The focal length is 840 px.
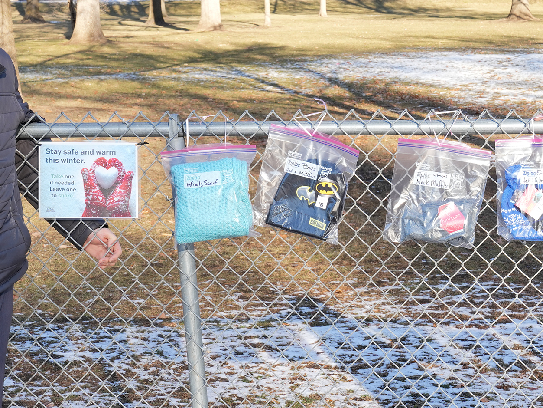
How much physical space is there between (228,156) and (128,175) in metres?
0.35

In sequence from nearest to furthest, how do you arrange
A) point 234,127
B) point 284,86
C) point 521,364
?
point 234,127 < point 521,364 < point 284,86

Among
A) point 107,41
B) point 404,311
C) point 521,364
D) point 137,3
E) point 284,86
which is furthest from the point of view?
point 137,3

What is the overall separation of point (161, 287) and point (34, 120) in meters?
3.51

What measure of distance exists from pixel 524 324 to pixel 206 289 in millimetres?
2312

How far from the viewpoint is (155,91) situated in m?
15.6

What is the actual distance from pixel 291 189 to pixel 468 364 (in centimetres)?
232

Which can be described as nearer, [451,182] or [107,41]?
[451,182]

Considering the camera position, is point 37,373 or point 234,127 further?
point 37,373

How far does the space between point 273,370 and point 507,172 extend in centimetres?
230

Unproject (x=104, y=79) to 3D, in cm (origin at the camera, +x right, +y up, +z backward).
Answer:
(-340, 255, -1731)

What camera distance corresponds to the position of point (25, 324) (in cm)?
551

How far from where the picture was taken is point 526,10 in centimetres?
3474

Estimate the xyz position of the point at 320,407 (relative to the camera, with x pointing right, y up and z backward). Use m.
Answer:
(0.25, -1.02, -4.23)

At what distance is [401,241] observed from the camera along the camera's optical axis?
291 centimetres

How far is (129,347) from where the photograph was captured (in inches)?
201

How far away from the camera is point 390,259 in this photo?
22.6 ft

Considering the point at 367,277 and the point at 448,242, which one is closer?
the point at 448,242

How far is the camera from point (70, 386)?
4.62 meters

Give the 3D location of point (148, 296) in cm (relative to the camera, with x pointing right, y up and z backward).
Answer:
(-89, -67, -616)

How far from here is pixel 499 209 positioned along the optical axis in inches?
112

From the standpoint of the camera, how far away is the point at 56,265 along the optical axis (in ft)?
22.2

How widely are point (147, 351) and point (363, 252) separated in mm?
2685
